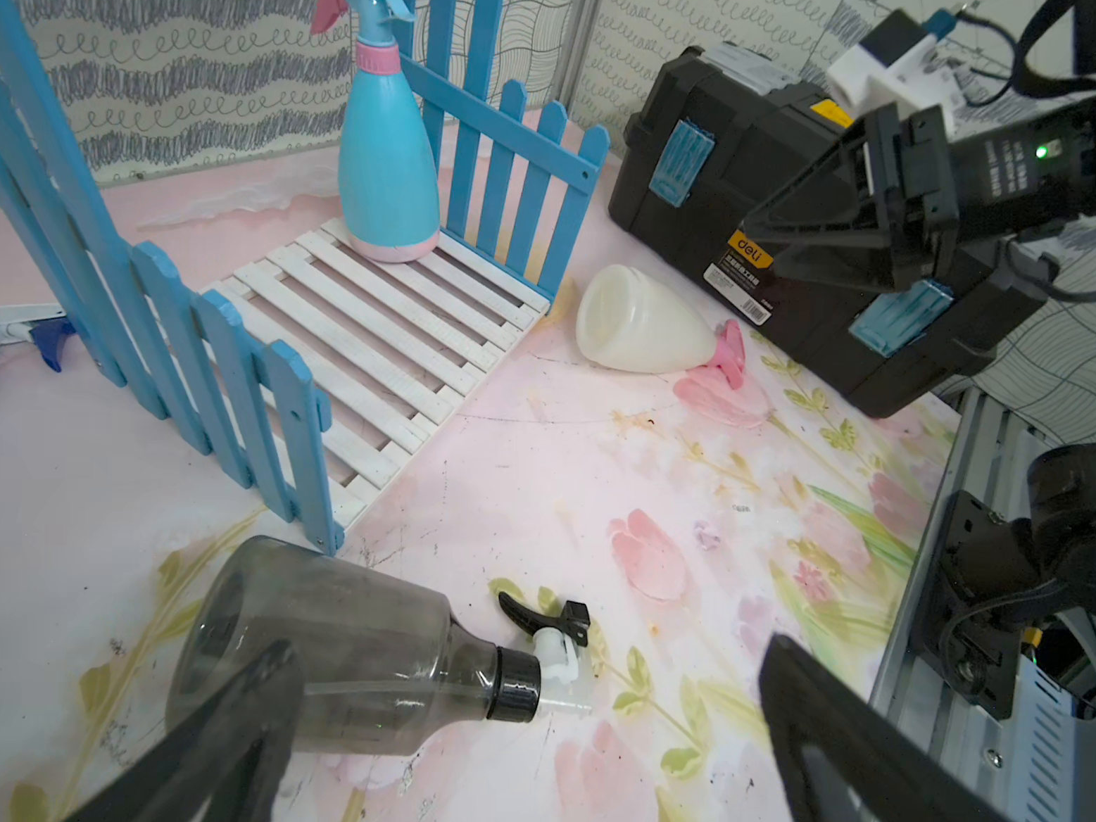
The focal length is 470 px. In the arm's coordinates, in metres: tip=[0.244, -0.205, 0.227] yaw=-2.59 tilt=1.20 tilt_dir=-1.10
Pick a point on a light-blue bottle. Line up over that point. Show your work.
Light-blue bottle: at (387, 169)
Spot straight below the gripper: (449, 770)
Offset right in the picture ≈ -0.095 m
Offset up in the picture ≈ 0.337 m
Picture right, in the arm's axes = (cos(yaw), sin(yaw)) = (cos(-2.59), sin(-2.59)) = (-0.852, -0.524)
Picture up, in the arm's axes = (-sin(yaw), cos(yaw)) = (0.524, -0.852)
Move = offset right × picture right + offset up × picture up = -0.095 × (-0.852, -0.524) + 0.337 × (0.524, -0.852) = (0.258, -0.237) m
Target = tip + move = (0.244, -0.205) + (0.258, -0.237) = (0.502, -0.442) m
Distance to move = √(0.258² + (-0.237)²) = 0.350 m
Already lined up (within 0.02 m)? 0.350 ≥ 0.02, so no
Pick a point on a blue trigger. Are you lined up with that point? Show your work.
Blue trigger: at (49, 333)
Spot straight below the gripper: (449, 770)
Offset right in the picture ≈ -0.289 m
Offset up in the picture ≈ 0.210 m
Picture right, in the arm's axes = (cos(yaw), sin(yaw)) = (cos(-2.59), sin(-2.59)) = (-0.852, -0.524)
Picture up, in the arm's axes = (-sin(yaw), cos(yaw)) = (0.524, -0.852)
Move = offset right × picture right + offset up × picture up = -0.289 × (-0.852, -0.524) + 0.210 × (0.524, -0.852) = (0.356, -0.027) m
Target = tip + move = (0.244, -0.205) + (0.356, -0.027) = (0.600, -0.232) m
Distance to move = √(0.356² + (-0.027)²) = 0.357 m
Lined up (within 0.02 m)? 0.357 ≥ 0.02, so no
